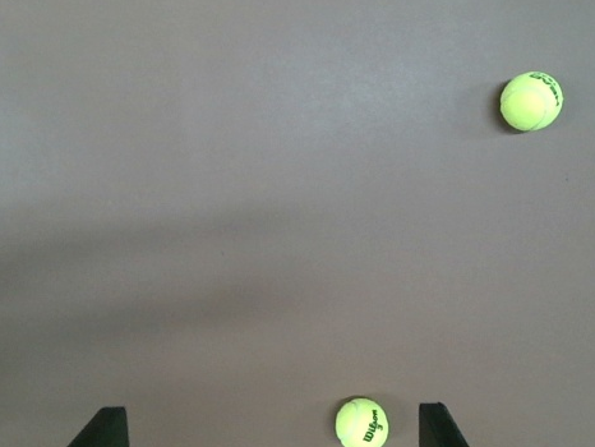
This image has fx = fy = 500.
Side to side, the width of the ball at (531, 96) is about 7 centimeters.
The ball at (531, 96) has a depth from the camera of 55 centimeters.
